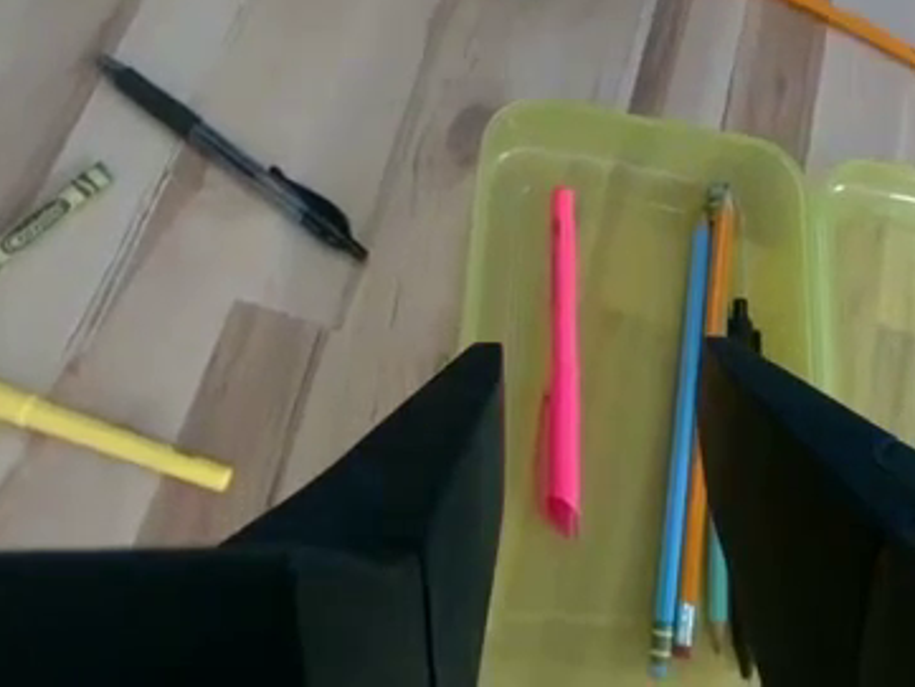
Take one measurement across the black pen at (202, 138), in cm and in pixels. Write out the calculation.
Actual span ≈ 13.2 cm
Edge pixels: (102, 71), (363, 246)
Span in the image = √((363 − 102)² + (246 − 71)²) = 314 px
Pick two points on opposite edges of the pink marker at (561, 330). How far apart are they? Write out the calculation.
Actual span ≈ 13.9 cm
Edge pixels: (561, 186), (561, 533)
Span in the image = 533 − 186 = 347 px
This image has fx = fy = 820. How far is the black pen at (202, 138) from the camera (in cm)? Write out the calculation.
Depth = focal length × actual span ÷ span in the image = 820 × 13.2 ÷ 314 = 34.5 cm
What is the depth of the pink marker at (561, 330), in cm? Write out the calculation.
Depth = focal length × actual span ÷ span in the image = 820 × 13.9 ÷ 347 = 32.8 cm
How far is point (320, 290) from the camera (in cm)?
32.8
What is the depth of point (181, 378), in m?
0.31
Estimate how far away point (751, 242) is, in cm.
36.2
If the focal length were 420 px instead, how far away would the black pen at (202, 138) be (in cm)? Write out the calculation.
Depth = focal length × actual span ÷ span in the image = 420 × 13.2 ÷ 314 = 17.7 cm
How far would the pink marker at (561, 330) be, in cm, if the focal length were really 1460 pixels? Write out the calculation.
Depth = focal length × actual span ÷ span in the image = 1460 × 13.9 ÷ 347 = 58.5 cm
